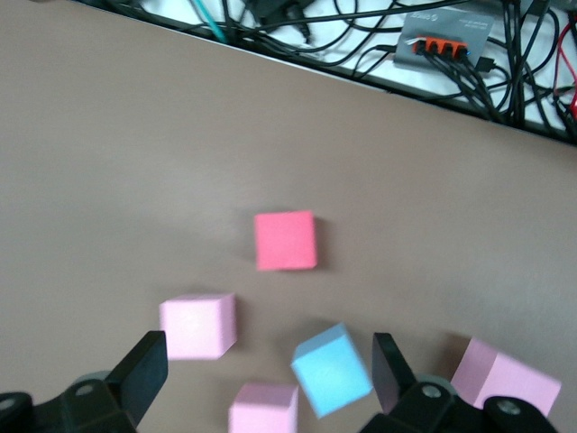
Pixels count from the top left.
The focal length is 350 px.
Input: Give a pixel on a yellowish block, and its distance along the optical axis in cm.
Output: Not in frame.
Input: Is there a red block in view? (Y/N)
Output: Y.
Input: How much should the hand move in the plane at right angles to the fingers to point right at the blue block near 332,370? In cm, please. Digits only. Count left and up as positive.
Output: -5.1, -10.6
